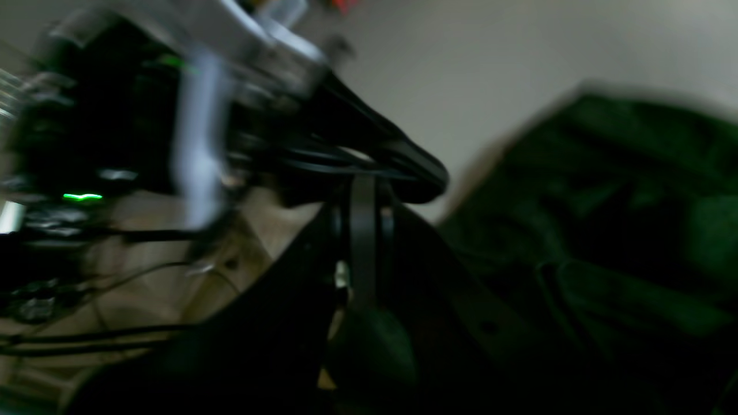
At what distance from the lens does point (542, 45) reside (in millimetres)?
244

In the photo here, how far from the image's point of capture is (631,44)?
8.07 inches

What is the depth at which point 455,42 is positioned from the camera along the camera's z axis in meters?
0.30

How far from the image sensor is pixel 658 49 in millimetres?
195

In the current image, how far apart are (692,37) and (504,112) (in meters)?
0.11

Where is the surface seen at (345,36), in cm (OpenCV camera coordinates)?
(-3.1, -23.2, 42.5)

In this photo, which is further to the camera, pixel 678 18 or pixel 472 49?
pixel 472 49

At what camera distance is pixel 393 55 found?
34.8cm

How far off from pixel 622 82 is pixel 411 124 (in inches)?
6.03

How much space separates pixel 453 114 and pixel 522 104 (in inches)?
2.12

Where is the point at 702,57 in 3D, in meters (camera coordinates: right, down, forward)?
(0.193, -0.087, 0.178)

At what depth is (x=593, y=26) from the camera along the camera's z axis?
0.740 feet

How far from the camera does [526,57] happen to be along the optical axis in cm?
24.8

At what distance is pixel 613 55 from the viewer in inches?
8.26

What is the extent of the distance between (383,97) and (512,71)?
126 millimetres

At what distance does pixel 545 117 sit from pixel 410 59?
162 mm

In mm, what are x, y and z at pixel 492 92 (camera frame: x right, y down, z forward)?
(100, -93, 254)

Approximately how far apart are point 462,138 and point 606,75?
10.0 centimetres

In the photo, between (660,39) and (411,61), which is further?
(411,61)

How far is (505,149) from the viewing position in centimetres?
22.9
